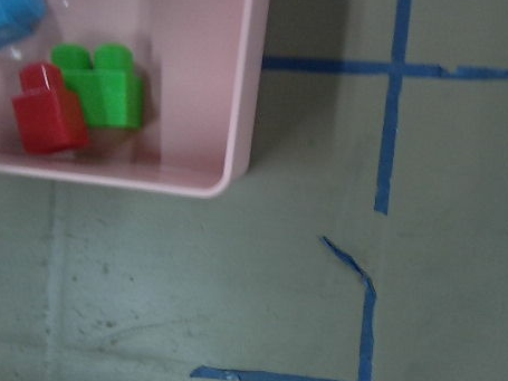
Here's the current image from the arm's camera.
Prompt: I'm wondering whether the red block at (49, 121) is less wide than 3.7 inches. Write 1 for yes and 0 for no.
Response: 1

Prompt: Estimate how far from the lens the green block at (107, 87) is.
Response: 14 inches

